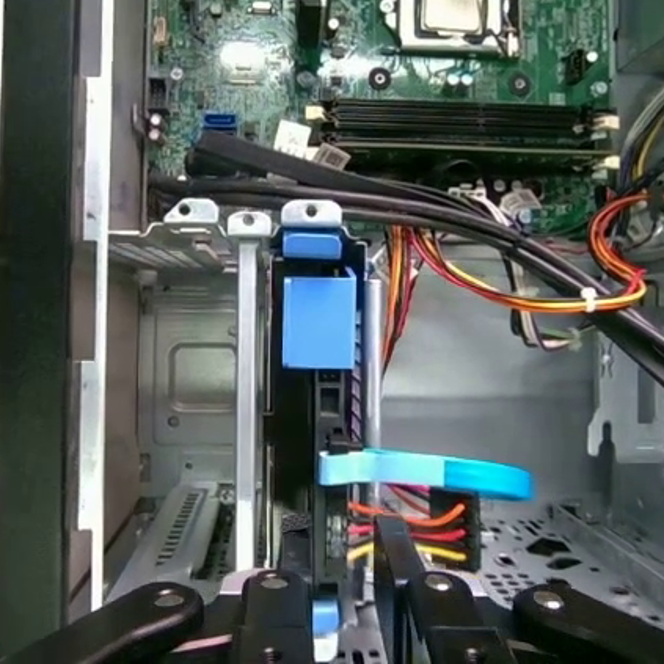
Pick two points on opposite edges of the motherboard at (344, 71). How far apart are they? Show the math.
Real span ≈ 24.4 cm
Edge pixels: (148, 71), (609, 71)
Span in the image = 609 − 148 = 461 px
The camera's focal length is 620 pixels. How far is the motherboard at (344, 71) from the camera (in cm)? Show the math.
Distance from the camera = focal length × real span / span in the image = 620 × 24.4 / 461 = 32.8 cm
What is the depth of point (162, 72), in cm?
31.7
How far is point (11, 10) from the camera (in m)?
0.159
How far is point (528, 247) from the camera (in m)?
0.260
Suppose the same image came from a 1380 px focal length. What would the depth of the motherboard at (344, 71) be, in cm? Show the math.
Distance from the camera = focal length × real span / span in the image = 1380 × 24.4 / 461 = 73.0 cm
